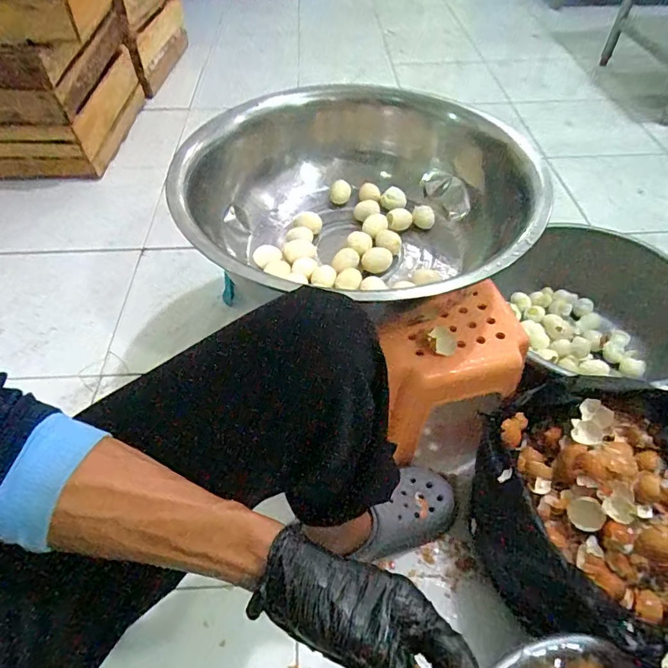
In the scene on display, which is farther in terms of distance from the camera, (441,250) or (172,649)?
(441,250)

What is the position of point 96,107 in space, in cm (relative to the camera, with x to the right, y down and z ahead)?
(-71.7, -68.4, 141.9)

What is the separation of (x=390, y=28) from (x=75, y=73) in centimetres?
128.8

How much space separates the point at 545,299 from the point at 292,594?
0.935 m

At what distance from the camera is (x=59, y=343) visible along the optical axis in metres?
1.011

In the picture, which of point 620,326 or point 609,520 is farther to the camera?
point 620,326

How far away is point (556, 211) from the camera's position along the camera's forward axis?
4.714ft

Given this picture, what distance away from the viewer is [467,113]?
2.743ft

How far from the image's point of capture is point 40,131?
1.288 metres

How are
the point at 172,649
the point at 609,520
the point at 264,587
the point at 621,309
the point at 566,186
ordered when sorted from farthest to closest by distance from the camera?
the point at 566,186 > the point at 621,309 > the point at 172,649 > the point at 609,520 > the point at 264,587

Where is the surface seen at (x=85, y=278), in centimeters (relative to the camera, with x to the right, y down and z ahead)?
(-61.8, -13.8, 116.9)

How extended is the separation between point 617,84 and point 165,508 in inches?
79.62

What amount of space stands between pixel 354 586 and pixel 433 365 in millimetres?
434

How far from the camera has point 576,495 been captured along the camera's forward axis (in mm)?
617

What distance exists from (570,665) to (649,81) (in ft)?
6.408

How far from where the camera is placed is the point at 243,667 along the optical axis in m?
0.657

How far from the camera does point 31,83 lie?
1.219 m

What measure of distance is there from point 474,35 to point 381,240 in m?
1.833

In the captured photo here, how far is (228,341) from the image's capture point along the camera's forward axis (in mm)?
412

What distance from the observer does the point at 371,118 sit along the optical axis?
844mm

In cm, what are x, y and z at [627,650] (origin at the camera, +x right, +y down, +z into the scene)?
(32.0, 34.6, 51.4)

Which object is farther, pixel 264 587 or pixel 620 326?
pixel 620 326

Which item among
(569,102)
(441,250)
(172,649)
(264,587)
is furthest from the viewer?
(569,102)
